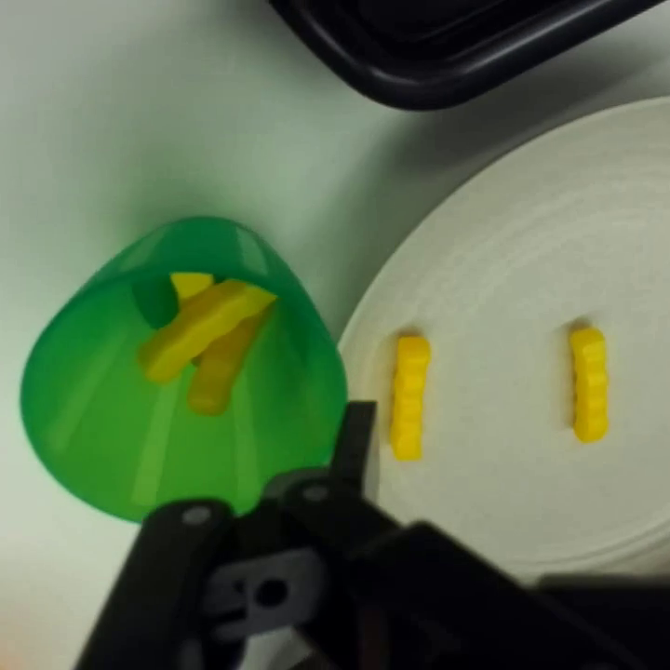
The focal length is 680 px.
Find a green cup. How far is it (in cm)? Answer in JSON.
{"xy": [146, 448], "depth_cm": 20.2}
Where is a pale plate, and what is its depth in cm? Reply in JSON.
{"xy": [666, 205], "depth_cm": 25.8}
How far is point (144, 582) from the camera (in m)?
0.093
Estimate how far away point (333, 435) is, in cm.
18.5
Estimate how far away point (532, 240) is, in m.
0.252
